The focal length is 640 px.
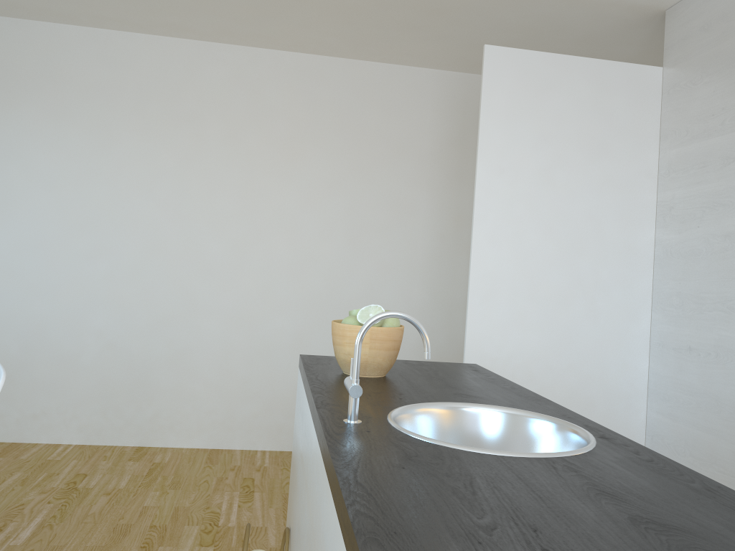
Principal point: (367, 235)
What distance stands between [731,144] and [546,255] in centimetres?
93

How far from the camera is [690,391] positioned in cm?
288

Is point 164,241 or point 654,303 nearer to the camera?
point 654,303

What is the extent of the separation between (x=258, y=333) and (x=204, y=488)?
1.09 m

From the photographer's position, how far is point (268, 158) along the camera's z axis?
14.2ft

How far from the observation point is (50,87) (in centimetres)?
412

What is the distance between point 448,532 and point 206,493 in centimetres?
299

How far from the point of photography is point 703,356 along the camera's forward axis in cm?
281

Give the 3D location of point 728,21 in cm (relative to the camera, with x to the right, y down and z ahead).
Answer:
(160, -95, 282)

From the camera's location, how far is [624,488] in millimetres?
923

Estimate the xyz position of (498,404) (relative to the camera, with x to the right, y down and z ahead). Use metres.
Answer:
(0.30, 0.39, 1.48)

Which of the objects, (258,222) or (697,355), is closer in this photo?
(697,355)

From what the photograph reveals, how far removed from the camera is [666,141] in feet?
10.5

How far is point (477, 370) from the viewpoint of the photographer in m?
2.01

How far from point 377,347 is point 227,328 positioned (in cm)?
272

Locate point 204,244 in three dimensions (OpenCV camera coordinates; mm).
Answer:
(-1082, 59, 4226)

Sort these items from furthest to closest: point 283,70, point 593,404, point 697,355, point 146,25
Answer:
point 283,70 > point 146,25 > point 593,404 > point 697,355

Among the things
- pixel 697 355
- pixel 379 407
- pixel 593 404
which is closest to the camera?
pixel 379 407

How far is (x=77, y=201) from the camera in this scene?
412 centimetres

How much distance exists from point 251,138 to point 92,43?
3.92 feet

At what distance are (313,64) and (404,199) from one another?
1.13 meters

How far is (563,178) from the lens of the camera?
3177 mm
